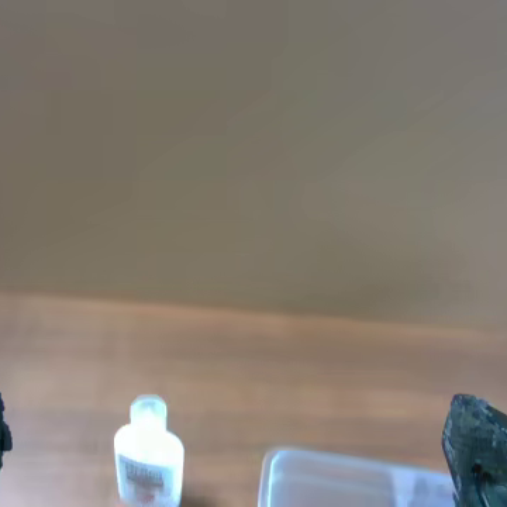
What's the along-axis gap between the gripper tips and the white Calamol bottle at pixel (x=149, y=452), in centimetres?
20.1 cm.
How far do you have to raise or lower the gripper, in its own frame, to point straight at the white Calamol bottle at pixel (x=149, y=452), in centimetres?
24.7 cm down.
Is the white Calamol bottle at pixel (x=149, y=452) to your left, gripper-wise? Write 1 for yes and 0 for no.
1
